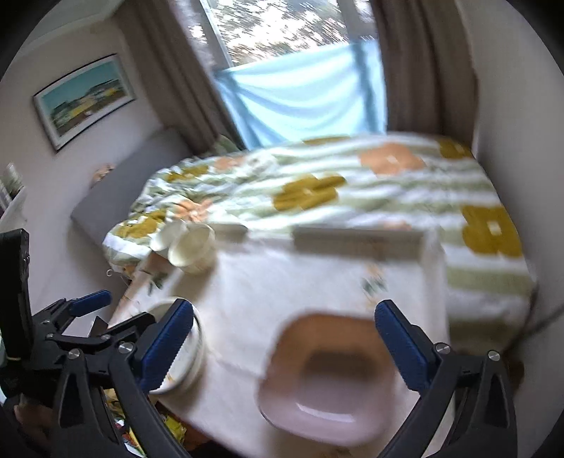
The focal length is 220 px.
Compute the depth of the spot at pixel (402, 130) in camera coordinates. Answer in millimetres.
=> 991 millimetres.
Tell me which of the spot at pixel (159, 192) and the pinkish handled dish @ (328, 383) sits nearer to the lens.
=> The pinkish handled dish @ (328, 383).
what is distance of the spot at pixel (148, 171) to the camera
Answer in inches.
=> 48.4 inches.
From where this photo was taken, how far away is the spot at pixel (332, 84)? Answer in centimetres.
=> 105.4 centimetres.
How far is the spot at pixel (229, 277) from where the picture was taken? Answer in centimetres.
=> 40.2 centimetres.
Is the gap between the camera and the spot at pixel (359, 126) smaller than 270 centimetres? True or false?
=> True.
